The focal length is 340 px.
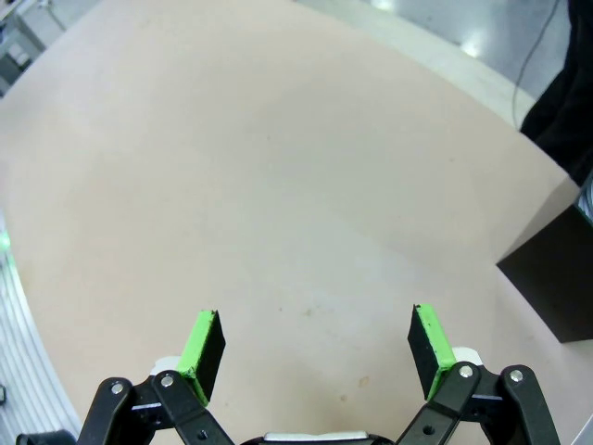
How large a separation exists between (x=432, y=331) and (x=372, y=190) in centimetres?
21.8

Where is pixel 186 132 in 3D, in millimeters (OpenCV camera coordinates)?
(-136, -121, 392)

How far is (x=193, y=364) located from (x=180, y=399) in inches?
0.71

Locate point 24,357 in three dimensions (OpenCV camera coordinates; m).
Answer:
(-0.381, 0.178, 0.335)

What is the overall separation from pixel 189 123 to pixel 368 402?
1.208 feet

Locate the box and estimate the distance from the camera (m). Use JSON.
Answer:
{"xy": [551, 273], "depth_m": 0.203}

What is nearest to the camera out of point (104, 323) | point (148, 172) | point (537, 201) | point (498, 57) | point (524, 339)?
point (524, 339)

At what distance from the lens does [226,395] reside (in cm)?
28.2

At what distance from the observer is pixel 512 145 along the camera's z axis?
0.309 metres

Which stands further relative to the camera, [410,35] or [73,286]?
[410,35]

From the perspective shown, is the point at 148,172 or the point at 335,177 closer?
the point at 335,177

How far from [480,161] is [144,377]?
16.24 inches

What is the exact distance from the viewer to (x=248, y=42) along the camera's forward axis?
1.412ft

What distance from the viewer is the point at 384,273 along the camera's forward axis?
29.4 centimetres

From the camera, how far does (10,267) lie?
1.277 feet

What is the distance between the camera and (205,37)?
17.96 inches

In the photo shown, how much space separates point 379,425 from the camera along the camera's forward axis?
9.88 inches

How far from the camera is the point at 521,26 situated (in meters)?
1.469
